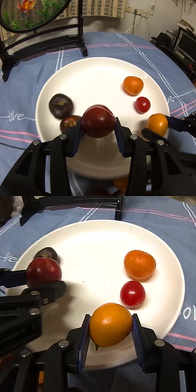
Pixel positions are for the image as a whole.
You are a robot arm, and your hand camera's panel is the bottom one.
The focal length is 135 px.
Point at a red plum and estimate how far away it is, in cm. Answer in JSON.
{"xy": [43, 271], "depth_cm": 12.1}
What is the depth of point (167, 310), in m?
0.143
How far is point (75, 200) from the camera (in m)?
0.360
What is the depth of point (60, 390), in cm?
4.0
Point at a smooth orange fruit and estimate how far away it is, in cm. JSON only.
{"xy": [111, 325], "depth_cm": 9.6}
